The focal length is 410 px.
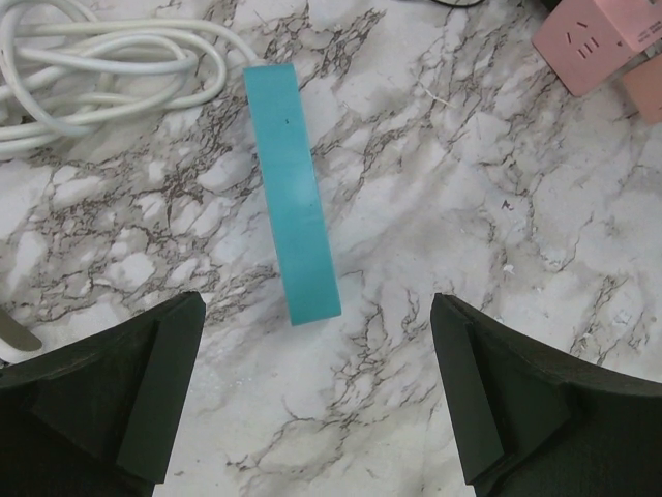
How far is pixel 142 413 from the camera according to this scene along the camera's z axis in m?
0.101

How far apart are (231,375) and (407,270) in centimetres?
14.2

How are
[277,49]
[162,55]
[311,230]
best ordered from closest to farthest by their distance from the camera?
[311,230], [162,55], [277,49]

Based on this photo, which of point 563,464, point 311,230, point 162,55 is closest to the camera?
point 563,464

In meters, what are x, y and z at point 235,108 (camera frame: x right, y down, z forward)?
(-0.070, -0.103, 0.287)

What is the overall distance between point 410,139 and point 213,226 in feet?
0.505

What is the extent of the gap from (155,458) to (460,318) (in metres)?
0.093

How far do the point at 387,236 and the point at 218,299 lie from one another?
126 mm

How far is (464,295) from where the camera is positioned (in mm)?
292

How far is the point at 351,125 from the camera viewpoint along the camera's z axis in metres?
0.293

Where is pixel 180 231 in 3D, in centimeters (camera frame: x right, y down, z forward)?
(-10.6, -1.5, 27.9)

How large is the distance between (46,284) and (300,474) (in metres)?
0.215

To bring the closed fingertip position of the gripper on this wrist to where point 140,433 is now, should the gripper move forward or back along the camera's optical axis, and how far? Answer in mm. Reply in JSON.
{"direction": "back", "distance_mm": 49}

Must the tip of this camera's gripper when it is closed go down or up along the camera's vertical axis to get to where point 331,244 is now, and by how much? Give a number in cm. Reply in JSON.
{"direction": "up", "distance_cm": 2.5}

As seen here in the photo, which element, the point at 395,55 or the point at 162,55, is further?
the point at 395,55

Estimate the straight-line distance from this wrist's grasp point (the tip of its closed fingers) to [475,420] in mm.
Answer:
67

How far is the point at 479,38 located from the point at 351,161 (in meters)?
0.138

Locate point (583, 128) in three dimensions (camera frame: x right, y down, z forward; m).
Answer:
(0.191, -0.095, 0.306)

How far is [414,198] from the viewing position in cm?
29.3

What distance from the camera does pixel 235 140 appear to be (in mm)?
286

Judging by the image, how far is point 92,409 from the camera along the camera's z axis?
0.263 ft

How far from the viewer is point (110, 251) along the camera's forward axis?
0.901ft

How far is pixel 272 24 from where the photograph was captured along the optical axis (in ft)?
0.961

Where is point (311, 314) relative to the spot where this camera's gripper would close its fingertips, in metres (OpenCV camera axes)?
(-0.006, 0.016, 0.085)

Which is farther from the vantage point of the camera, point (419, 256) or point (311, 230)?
point (419, 256)

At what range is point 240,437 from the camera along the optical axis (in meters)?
0.274

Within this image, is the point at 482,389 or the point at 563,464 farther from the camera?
the point at 482,389
